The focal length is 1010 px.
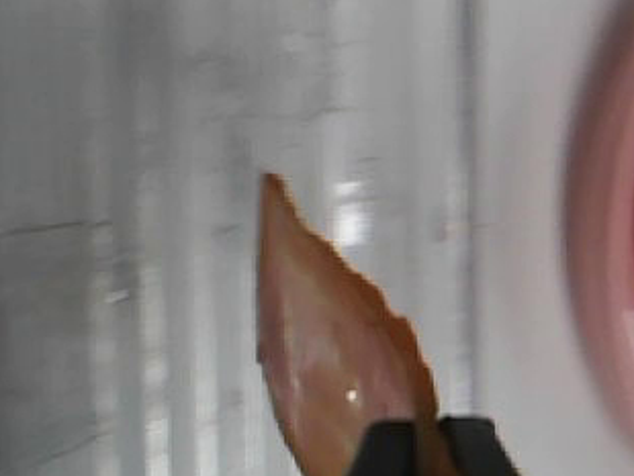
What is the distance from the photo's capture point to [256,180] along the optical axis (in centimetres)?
24.6

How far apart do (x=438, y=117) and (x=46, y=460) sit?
12.5 cm

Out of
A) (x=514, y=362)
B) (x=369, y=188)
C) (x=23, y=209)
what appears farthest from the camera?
(x=514, y=362)

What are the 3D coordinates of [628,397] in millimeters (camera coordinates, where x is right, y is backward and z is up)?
(84, -266, -43)

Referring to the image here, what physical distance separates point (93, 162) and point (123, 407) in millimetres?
57

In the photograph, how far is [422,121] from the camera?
0.259m

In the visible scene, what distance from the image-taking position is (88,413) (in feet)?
0.781

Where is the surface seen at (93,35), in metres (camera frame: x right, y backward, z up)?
(-0.050, -0.232, 0.045)

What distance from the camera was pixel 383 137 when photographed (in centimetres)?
25.3

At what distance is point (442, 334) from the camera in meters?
0.266

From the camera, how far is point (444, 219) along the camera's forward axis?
264mm

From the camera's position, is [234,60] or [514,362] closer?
[234,60]

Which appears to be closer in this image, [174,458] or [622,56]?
[174,458]

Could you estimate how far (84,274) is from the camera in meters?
0.236

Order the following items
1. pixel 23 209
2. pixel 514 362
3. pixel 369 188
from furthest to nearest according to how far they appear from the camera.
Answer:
1. pixel 514 362
2. pixel 369 188
3. pixel 23 209

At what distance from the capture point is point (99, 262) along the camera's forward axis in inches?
9.31

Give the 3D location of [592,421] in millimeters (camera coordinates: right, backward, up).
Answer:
(78, -283, -53)

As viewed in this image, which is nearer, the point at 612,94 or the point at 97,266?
the point at 97,266

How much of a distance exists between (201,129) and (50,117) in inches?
1.31

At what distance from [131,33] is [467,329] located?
0.113 meters

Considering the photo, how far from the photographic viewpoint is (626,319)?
10.10 inches

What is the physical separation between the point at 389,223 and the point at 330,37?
4.9 centimetres

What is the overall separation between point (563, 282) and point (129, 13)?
0.134 metres
